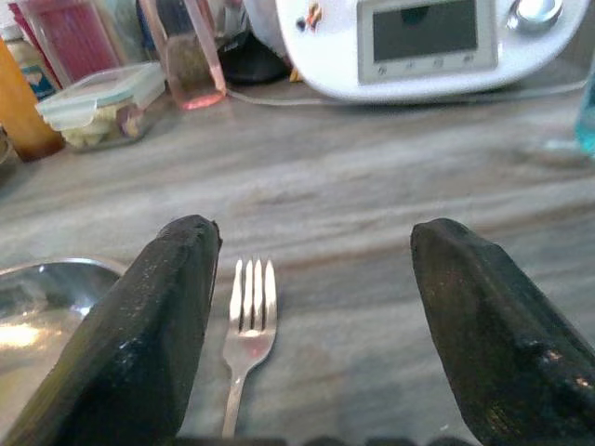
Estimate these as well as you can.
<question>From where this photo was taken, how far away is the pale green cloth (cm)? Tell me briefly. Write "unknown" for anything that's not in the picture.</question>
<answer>unknown</answer>
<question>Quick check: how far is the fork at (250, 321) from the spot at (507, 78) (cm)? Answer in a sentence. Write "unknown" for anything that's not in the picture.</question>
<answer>In the real scene, the fork at (250, 321) and the spot at (507, 78) are separated by 27.6cm, point to point.</answer>
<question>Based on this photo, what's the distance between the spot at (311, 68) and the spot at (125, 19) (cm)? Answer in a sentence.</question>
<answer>In the real scene, the spot at (311, 68) and the spot at (125, 19) are separated by 33.5cm, point to point.</answer>
